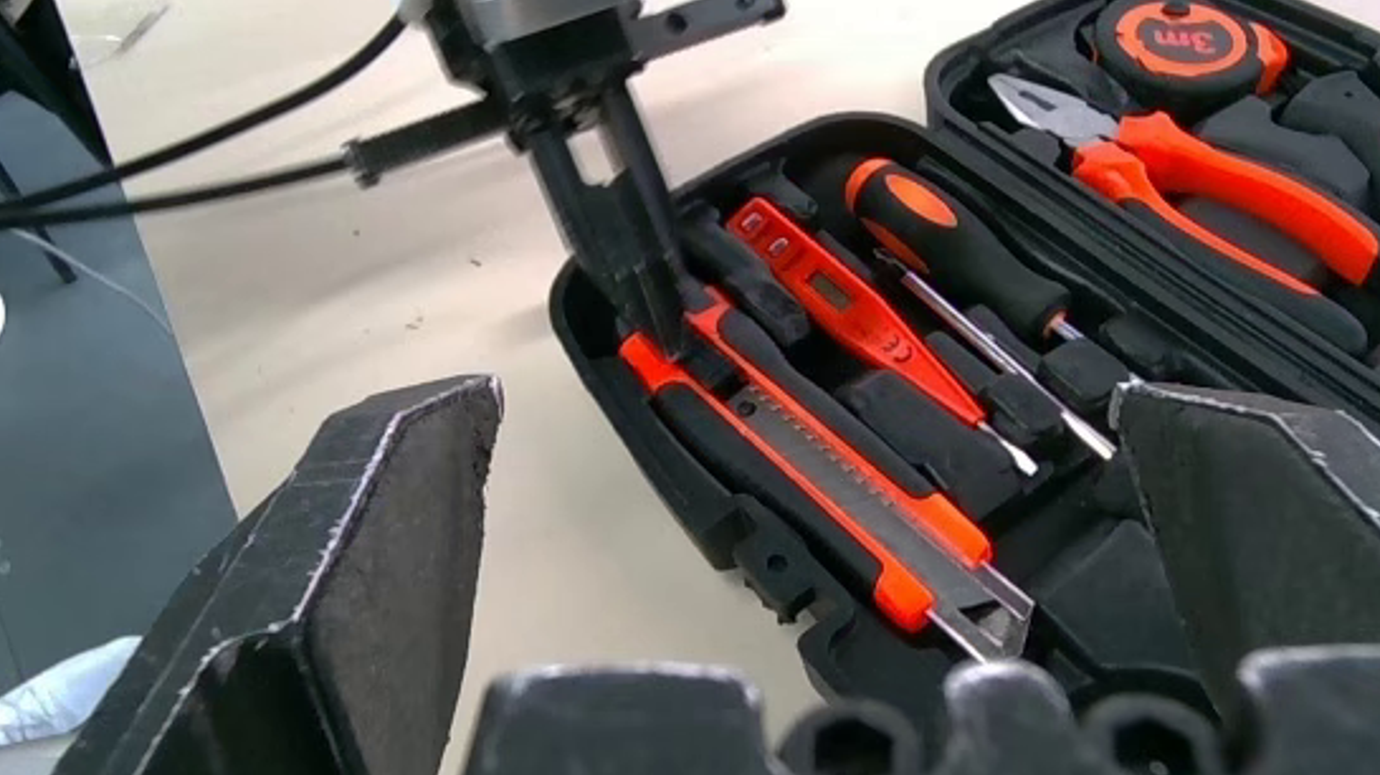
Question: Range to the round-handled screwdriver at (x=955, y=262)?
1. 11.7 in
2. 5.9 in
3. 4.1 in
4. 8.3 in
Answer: 1

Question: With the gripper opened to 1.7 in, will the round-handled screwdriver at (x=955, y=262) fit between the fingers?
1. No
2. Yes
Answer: 2

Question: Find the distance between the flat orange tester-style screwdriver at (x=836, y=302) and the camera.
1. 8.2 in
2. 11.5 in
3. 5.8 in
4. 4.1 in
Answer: 2

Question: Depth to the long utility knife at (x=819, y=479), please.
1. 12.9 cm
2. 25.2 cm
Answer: 2

